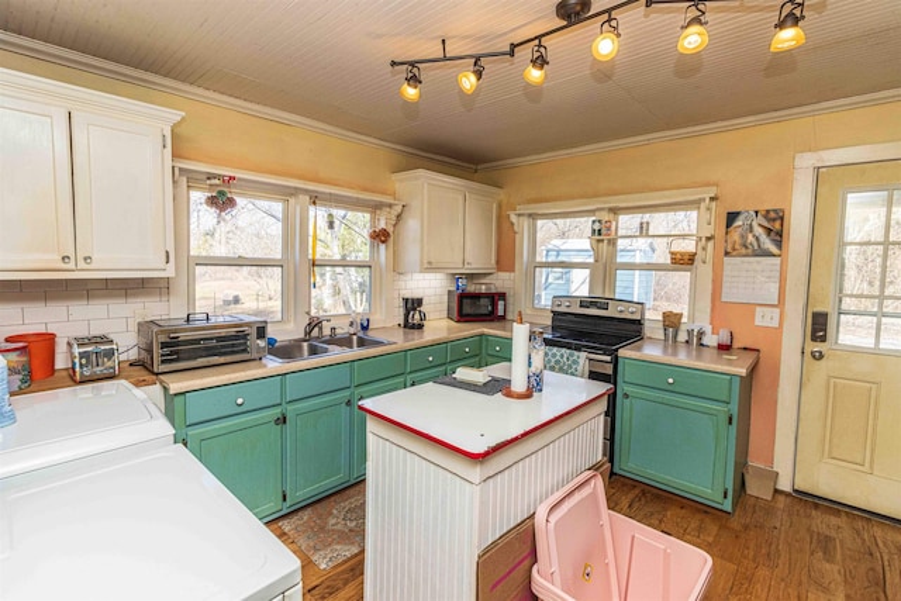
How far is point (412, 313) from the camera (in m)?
3.60
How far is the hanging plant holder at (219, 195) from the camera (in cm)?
258.4
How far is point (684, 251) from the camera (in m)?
3.09
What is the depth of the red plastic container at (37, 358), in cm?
196.2
